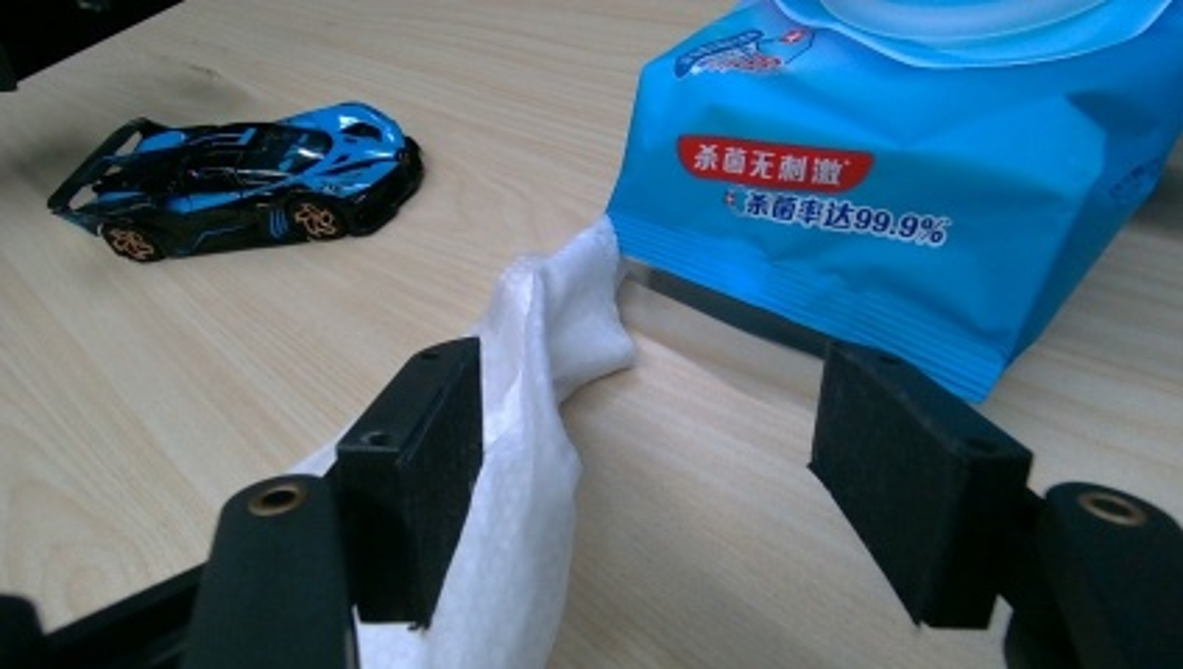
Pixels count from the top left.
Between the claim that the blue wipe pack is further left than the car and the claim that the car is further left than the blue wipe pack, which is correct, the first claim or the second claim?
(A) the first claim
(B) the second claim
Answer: B
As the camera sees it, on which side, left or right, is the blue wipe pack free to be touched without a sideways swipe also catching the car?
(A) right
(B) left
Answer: A
